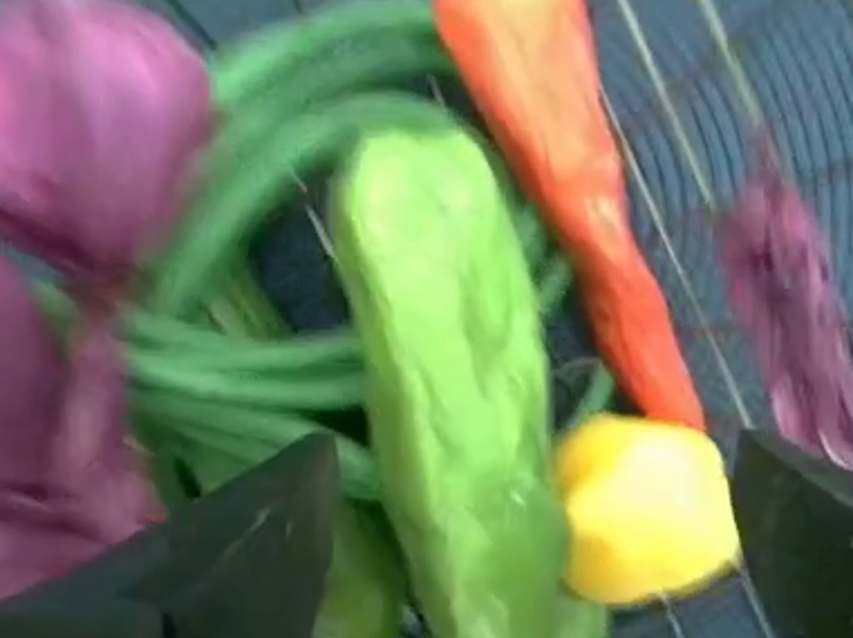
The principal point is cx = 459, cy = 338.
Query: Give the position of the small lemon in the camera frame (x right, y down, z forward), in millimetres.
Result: (42, 39, 169)
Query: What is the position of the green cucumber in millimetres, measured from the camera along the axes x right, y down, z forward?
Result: (-2, 21, 153)
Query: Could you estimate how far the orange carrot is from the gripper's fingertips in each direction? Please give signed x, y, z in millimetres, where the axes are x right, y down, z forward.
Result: (11, -65, 67)
